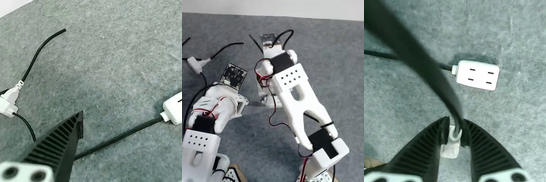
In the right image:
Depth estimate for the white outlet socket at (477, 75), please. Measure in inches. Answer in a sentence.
The range from the camera to the white outlet socket at (477, 75) is 8 in.
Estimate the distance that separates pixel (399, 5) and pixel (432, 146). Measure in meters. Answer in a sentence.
The distance separating pixel (399, 5) and pixel (432, 146) is roughly 0.17 m.
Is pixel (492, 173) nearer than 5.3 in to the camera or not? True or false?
True
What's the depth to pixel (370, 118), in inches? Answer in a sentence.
The distance from the camera to pixel (370, 118) is 10 in.
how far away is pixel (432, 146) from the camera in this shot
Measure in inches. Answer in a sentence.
The camera is separated from pixel (432, 146) by 4 in.
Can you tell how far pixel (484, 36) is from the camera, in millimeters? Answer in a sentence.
The range from the camera to pixel (484, 36) is 202 mm.
